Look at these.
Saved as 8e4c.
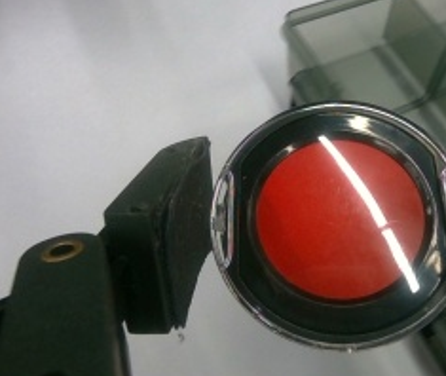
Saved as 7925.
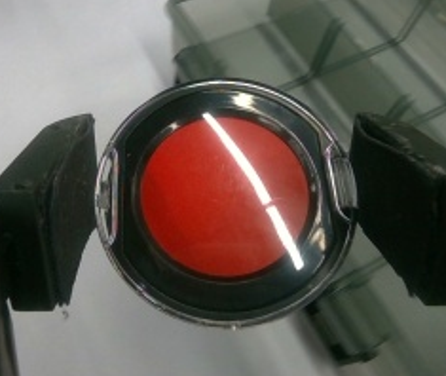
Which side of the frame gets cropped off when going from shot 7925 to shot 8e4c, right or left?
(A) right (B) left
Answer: A
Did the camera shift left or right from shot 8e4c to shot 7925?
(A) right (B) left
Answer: A
